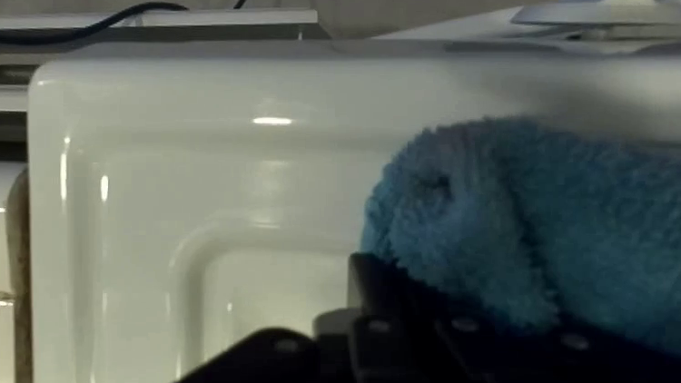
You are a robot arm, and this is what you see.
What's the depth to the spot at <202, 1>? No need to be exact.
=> 1.15m
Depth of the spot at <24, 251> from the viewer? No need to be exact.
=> 0.20m
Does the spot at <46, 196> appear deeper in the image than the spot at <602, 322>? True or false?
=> true
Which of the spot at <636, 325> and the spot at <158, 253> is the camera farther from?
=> the spot at <158, 253>
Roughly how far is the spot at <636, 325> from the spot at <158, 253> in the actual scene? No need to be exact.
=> 0.13m
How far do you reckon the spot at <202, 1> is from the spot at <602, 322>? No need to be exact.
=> 1.11m
